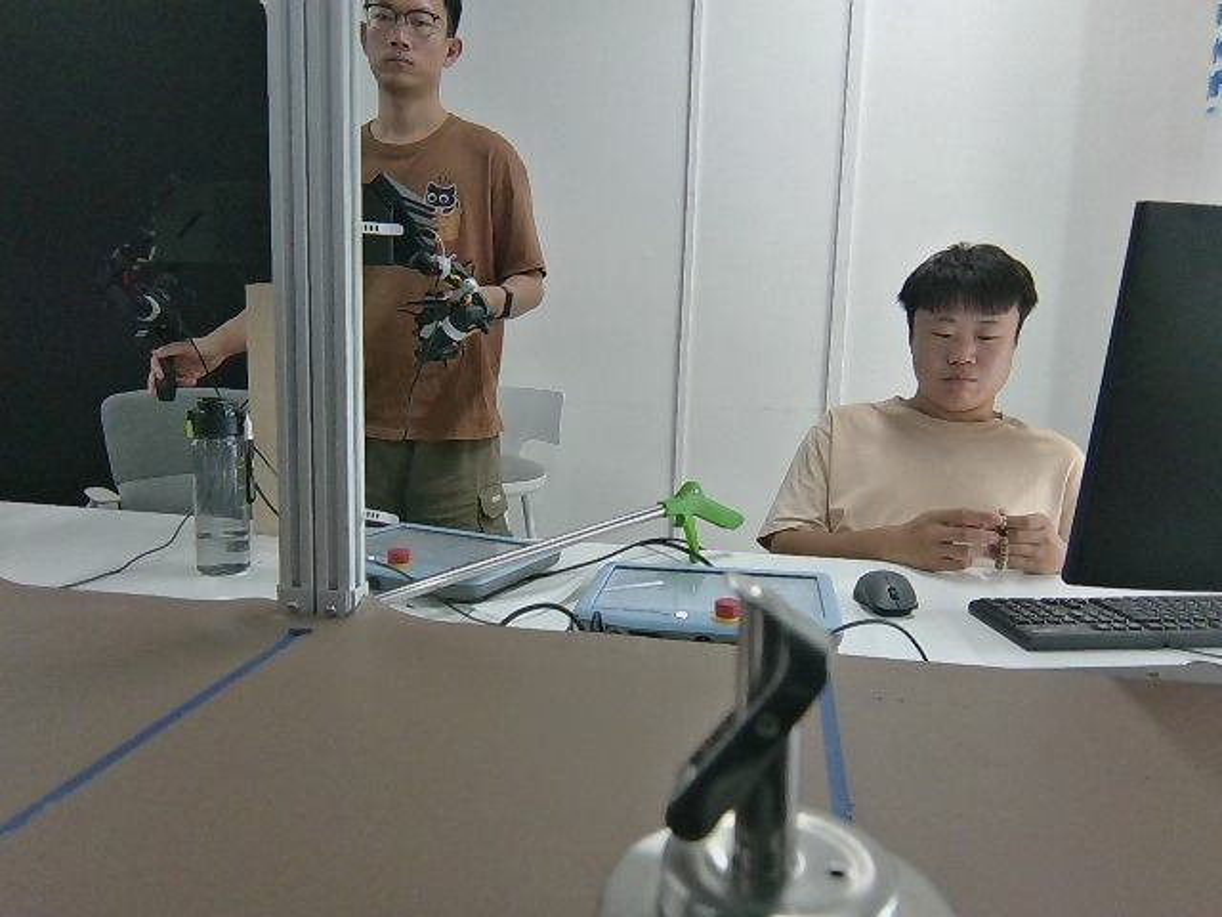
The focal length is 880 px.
Q: Should a gripper that must stay clear of the bottle at (218, 434) avoid moving right from the black monitor at (1148, 524), as seen by the camera?
A: No.
Q: Suppose the lens is sharp at the distance of the black monitor at (1148, 524). Is the bottle at (218, 434) blurry from being in front of the focus or behind the focus?
A: Behind the focus.
Q: If the bottle at (218, 434) and the black monitor at (1148, 524) exchange spots in this image, where does the black monitor at (1148, 524) sit relative to the bottle at (218, 434), right or left?
A: Left.
